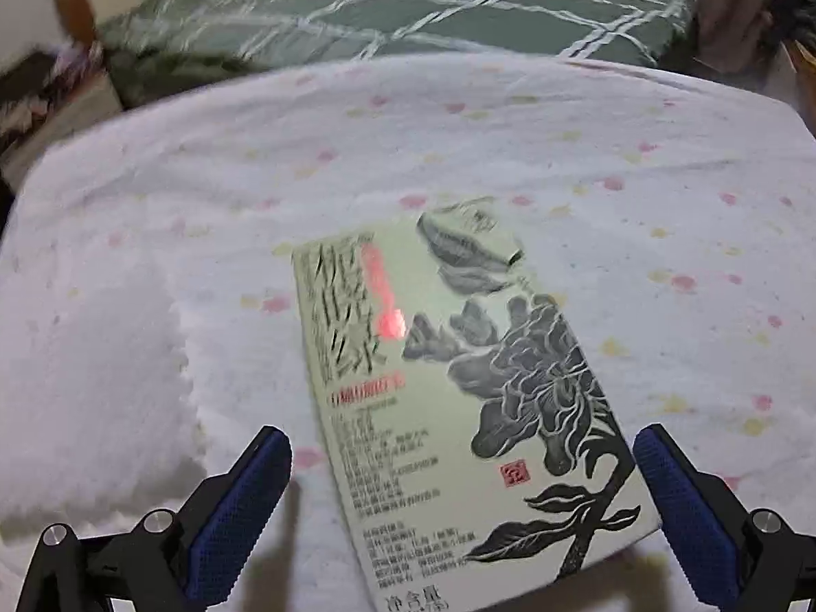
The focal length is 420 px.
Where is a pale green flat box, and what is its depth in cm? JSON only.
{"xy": [461, 407], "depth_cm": 9.9}
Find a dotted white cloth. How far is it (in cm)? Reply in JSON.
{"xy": [701, 277], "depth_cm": 14.9}
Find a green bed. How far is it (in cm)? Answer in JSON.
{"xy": [392, 9], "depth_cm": 76.6}
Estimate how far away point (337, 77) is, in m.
0.190
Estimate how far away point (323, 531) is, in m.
0.102
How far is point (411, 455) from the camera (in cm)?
9.4
